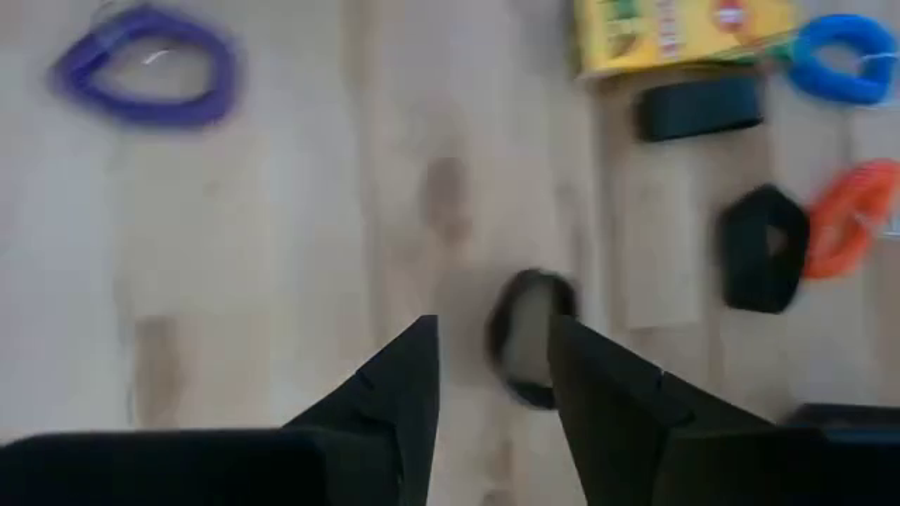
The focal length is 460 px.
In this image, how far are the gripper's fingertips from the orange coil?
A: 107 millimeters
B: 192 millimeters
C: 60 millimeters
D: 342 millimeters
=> B
